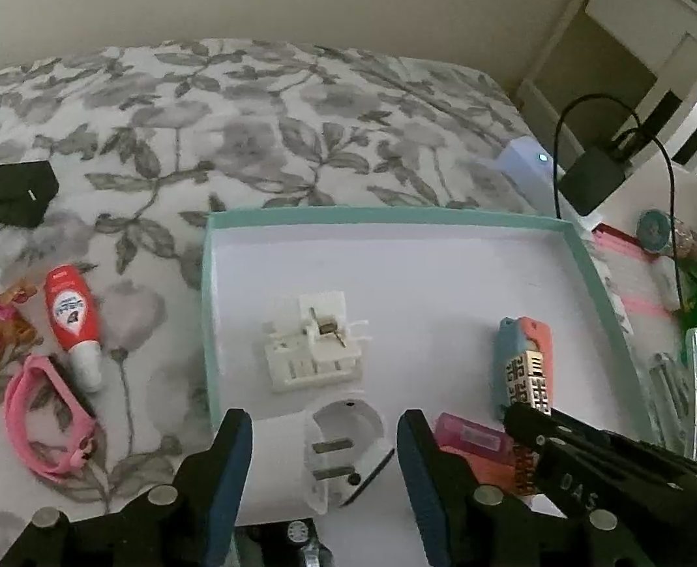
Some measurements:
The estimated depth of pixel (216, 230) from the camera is 22.6 cm.
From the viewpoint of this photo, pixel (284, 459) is 14.1 cm away.
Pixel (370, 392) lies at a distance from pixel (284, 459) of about 8.5 cm.
